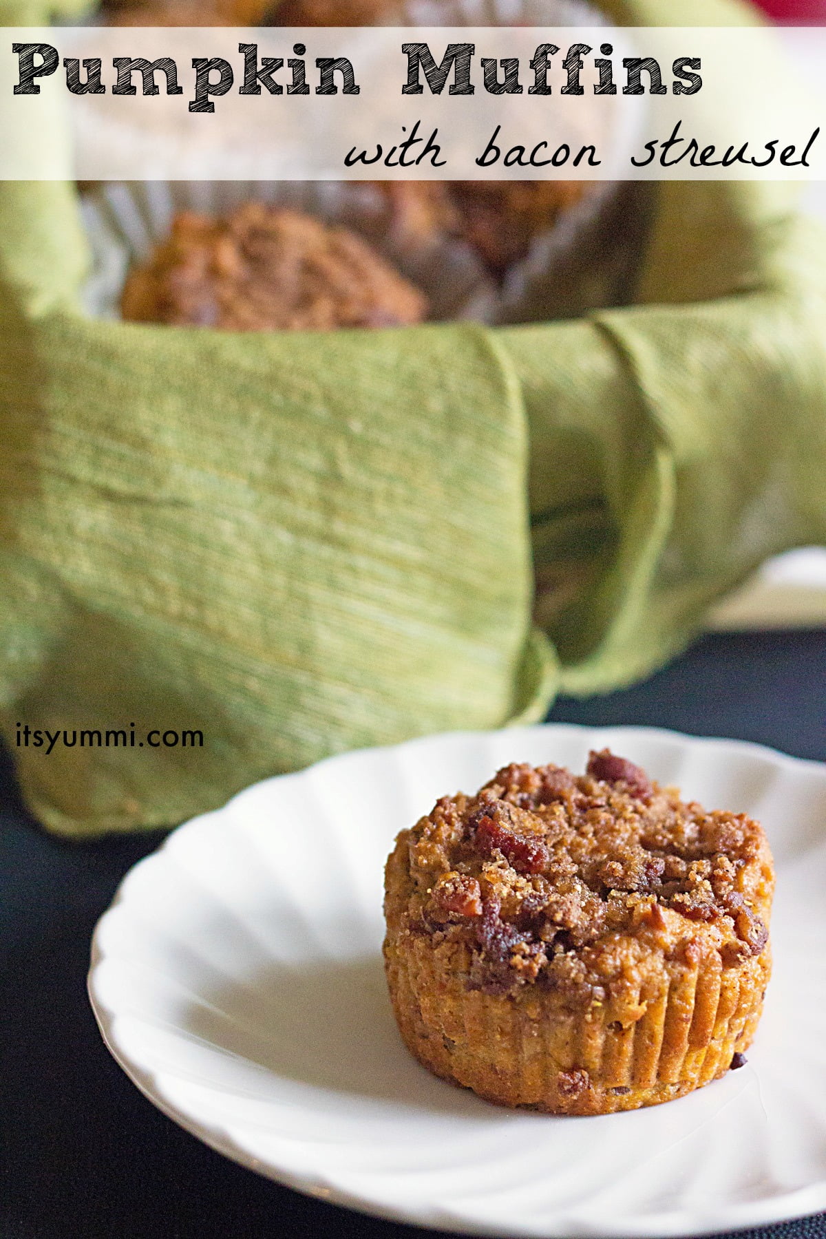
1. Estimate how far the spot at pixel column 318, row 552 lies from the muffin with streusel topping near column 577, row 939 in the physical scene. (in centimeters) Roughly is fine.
15cm
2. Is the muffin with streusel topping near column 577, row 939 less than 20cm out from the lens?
no
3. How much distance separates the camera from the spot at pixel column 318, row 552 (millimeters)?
467mm
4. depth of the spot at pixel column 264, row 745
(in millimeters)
462mm
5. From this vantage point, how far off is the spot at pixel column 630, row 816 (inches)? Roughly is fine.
15in
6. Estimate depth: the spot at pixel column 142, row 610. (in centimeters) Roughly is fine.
46cm
